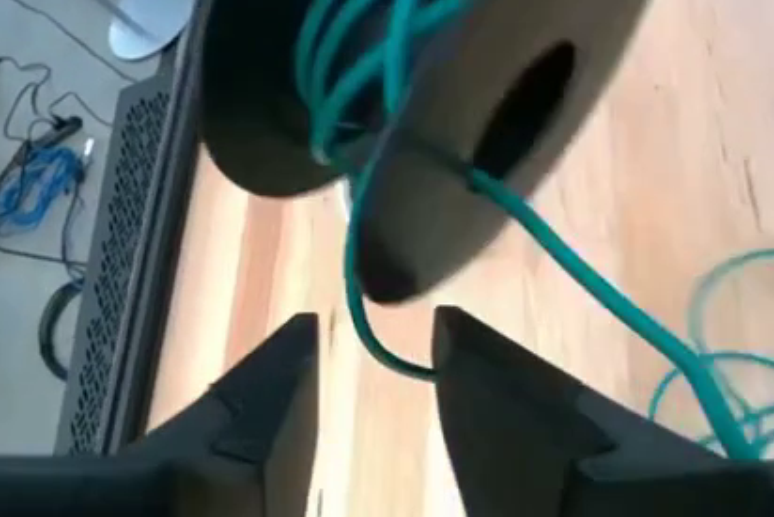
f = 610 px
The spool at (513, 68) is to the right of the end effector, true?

yep

